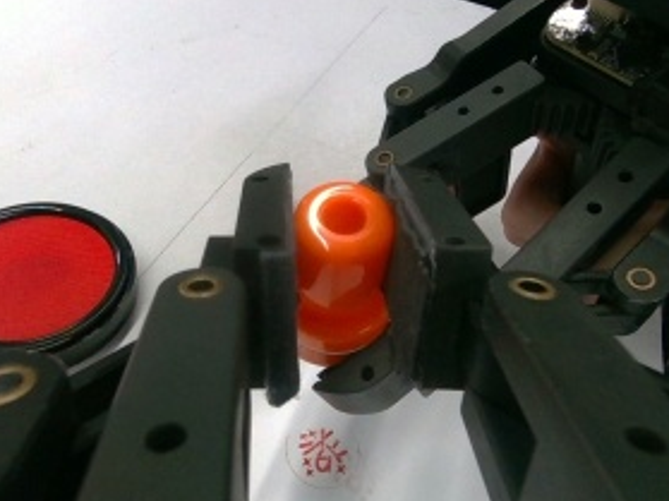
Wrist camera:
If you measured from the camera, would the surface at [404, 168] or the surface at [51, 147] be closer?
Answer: The surface at [404, 168]
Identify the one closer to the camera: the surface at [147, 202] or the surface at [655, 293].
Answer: The surface at [655, 293]
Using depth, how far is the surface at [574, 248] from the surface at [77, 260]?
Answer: About 15.6 cm
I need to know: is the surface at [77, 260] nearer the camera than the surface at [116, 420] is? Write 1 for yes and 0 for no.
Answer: 0
